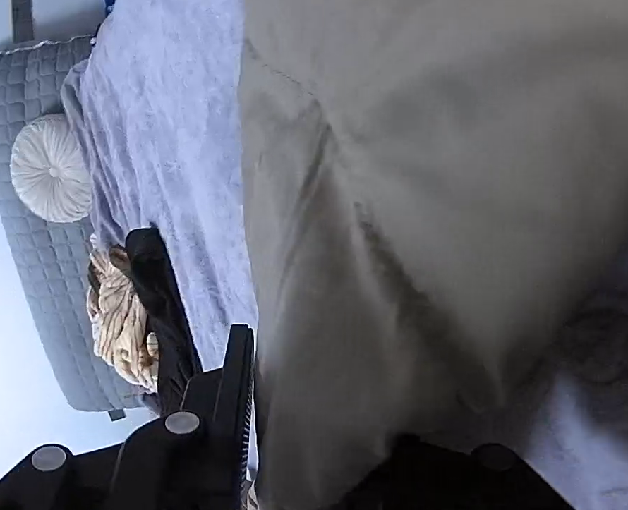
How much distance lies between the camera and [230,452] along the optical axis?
0.251ft

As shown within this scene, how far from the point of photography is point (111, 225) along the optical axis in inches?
45.00

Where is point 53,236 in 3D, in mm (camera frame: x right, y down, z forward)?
(-977, -58, 1427)

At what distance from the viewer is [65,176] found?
1240mm

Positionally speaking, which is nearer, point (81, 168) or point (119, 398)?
point (81, 168)

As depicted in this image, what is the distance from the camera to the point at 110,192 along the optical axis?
1085mm

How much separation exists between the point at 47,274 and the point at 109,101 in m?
0.956

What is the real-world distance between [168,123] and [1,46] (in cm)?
151.1

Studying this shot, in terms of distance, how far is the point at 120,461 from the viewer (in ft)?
0.217

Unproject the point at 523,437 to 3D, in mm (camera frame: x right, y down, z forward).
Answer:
(57, 49, 98)

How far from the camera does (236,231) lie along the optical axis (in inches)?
11.48

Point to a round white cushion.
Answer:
(51,169)

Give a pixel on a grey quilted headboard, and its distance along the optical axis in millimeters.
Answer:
(49, 260), 1451 millimeters

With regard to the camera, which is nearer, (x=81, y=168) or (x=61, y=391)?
(x=81, y=168)

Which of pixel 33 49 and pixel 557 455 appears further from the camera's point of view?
pixel 33 49

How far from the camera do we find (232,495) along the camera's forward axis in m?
0.068

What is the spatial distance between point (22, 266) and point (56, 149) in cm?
55.1

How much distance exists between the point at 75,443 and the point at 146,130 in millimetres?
2063

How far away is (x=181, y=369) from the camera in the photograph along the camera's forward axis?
708 millimetres
